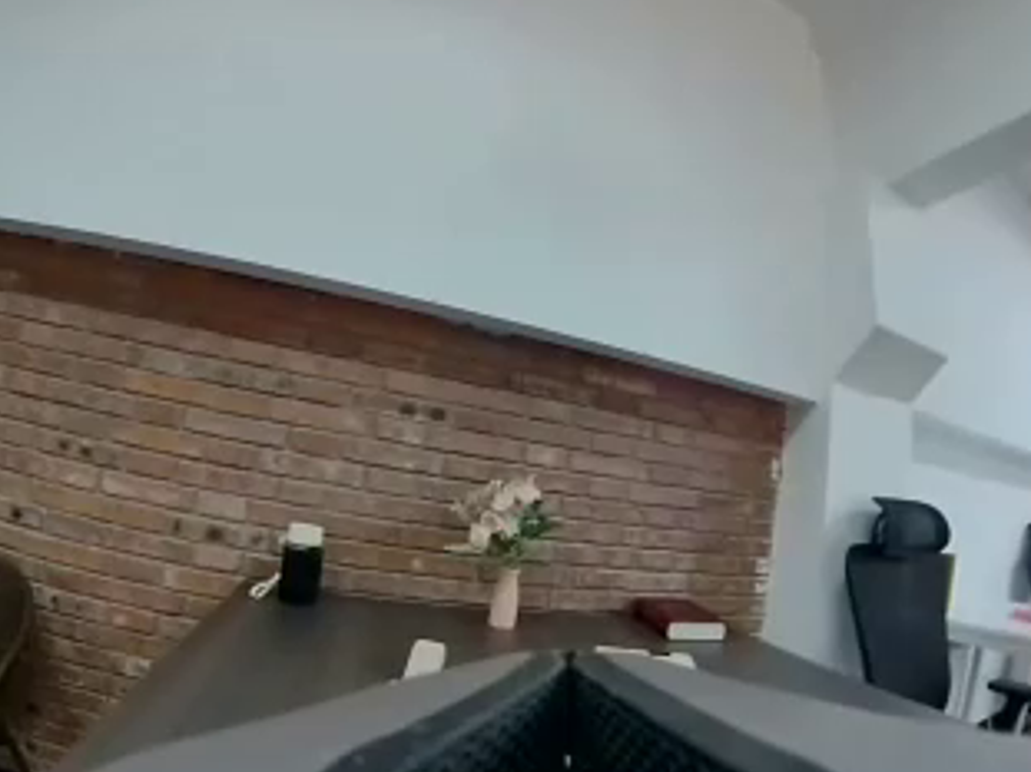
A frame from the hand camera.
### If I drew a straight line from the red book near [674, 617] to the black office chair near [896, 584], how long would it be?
69 centimeters

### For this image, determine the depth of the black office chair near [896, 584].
121 centimeters

